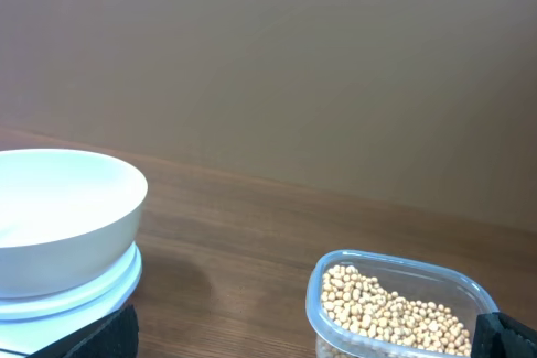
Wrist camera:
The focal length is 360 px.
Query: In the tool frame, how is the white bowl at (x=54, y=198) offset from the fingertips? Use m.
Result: In the gripper's frame, the offset from the fingertips to the white bowl at (x=54, y=198) is 0.261 m left, 0.078 m down and 0.251 m forward.
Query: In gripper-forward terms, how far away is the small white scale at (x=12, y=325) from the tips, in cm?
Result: In the pointing direction, the distance still to close between the jaws and the small white scale at (x=12, y=325) is 12.5 cm.
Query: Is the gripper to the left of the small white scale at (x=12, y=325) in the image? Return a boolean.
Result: False
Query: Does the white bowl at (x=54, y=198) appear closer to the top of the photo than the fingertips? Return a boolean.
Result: True.
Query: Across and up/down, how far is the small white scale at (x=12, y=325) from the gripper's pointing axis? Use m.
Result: The in-plane displacement from the gripper axis to the small white scale at (x=12, y=325) amounts to 0.221 m left and 0.123 m down.
